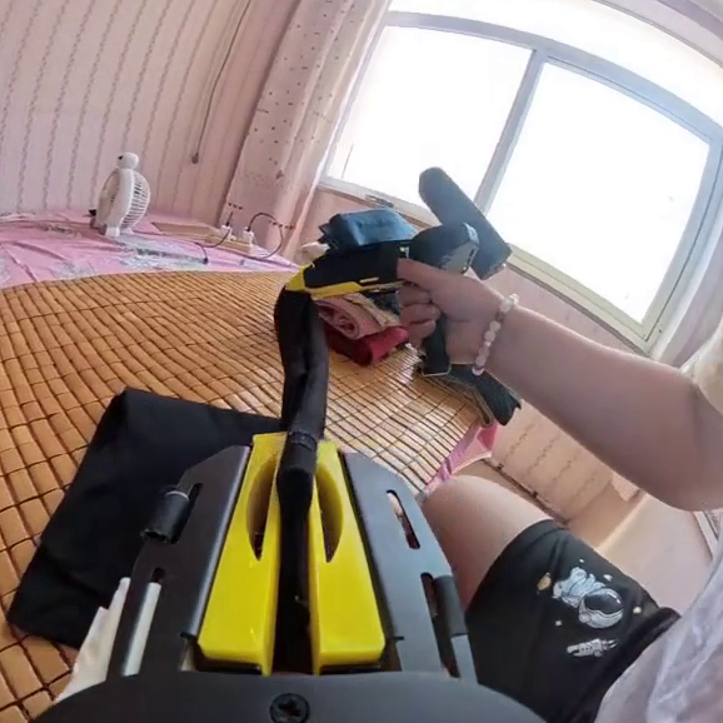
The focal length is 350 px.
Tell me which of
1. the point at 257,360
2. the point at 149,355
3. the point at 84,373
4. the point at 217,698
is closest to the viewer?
the point at 217,698

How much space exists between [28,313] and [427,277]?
63.2 cm

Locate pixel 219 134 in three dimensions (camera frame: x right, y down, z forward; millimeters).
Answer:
(-759, -1382, 1780)

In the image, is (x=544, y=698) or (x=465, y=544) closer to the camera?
(x=544, y=698)

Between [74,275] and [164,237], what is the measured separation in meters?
0.605

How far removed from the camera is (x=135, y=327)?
1.742 ft

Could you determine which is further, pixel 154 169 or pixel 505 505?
pixel 154 169

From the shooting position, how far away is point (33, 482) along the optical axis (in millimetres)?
212

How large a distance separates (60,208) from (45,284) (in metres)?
1.157

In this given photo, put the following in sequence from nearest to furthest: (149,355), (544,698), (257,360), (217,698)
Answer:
(217,698) < (544,698) < (149,355) < (257,360)

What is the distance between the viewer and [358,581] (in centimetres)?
6.6

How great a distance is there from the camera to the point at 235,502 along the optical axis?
0.082 meters

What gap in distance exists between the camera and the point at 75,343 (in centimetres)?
42.7

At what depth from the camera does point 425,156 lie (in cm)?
181.0

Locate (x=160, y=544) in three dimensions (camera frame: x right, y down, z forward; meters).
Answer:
(-0.046, 0.041, 0.065)

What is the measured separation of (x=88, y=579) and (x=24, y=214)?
1.680 metres

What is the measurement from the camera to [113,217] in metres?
0.947

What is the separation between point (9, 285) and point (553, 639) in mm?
1001

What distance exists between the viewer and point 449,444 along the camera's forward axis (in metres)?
0.594

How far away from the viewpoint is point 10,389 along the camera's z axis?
0.954ft

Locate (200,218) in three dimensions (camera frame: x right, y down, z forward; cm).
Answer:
(-93.5, -91.4, 195.3)
